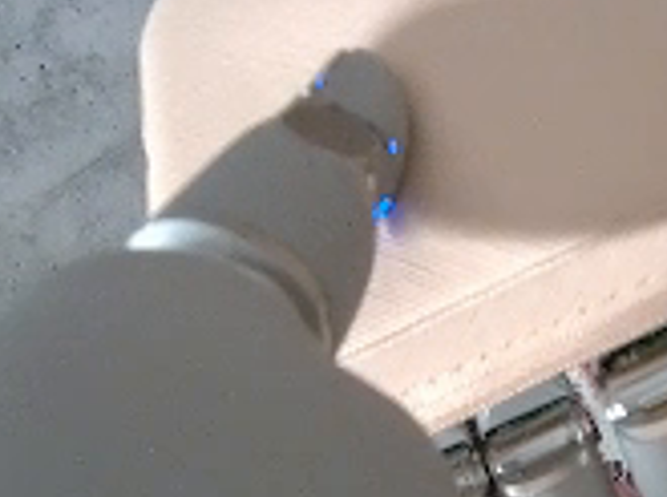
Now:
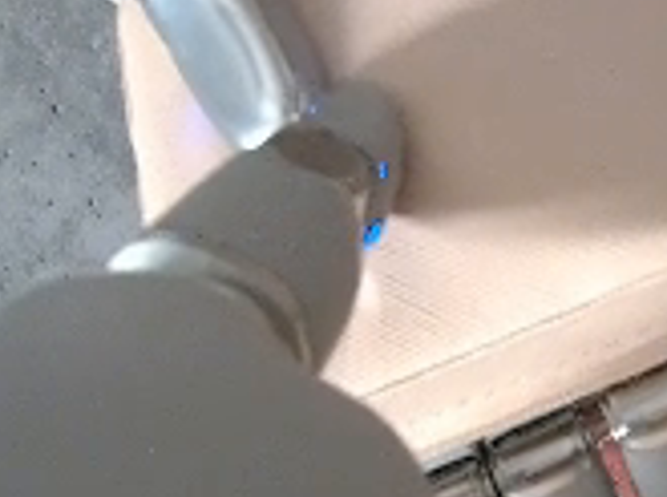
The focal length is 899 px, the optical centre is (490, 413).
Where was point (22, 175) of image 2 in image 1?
out of view
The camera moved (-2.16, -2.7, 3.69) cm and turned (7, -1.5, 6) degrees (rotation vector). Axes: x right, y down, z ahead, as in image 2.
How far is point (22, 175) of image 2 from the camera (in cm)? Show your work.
Same point in image 1: out of view, so can't triangulate
Depth ~ 70.1 cm
